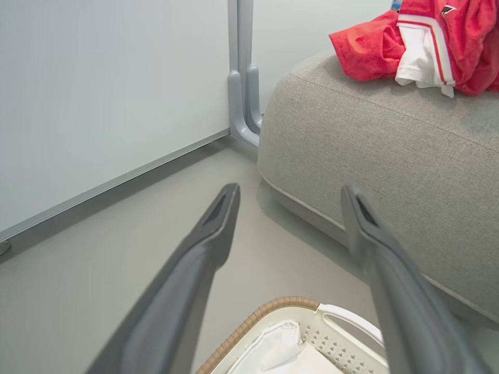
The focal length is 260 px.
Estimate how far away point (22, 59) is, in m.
0.318
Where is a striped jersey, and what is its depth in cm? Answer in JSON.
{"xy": [469, 46], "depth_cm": 28.5}
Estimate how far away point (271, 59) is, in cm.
70.6
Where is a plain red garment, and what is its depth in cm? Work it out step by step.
Location: (366, 49)
Endpoints: (340, 64), (402, 39)
Size in the image = √((402 − 340)² + (64 − 39)²) = 67 px
Actual size ≈ 8.6 cm
Distance = focal length × actual size / size in the image = 260 × 8.6 / 67 = 33.4 cm
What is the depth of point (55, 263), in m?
0.418
